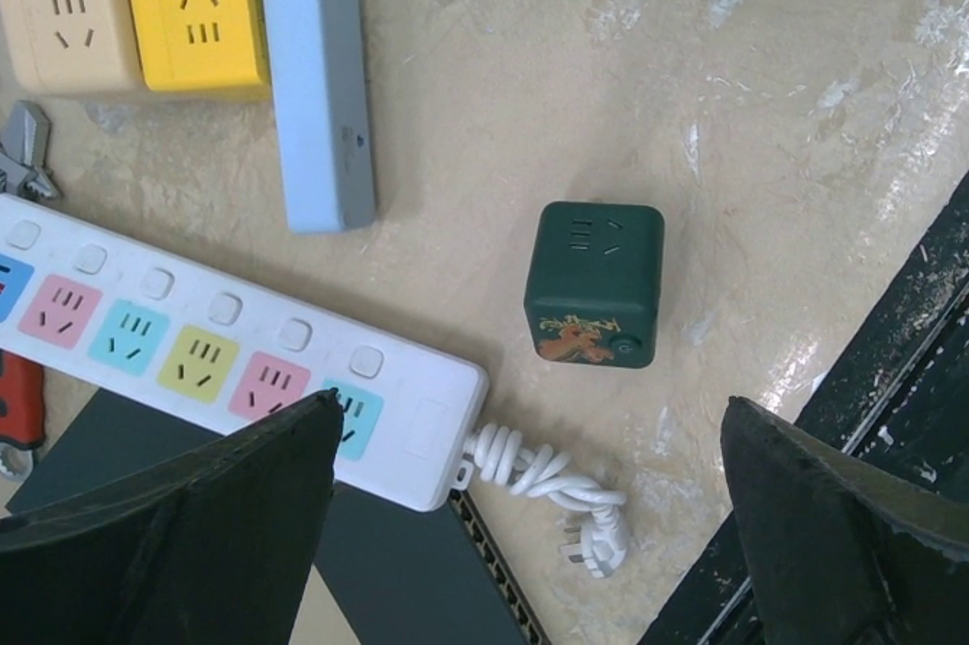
Is the dark green socket cube leftward or rightward of the gripper?
1. left 2. right
2
How much further along its pointing direction must the tool tip go to reach the level of the dark green socket cube?
1. 3.8 cm 2. 10.6 cm 3. 2.3 cm 4. 6.4 cm
2
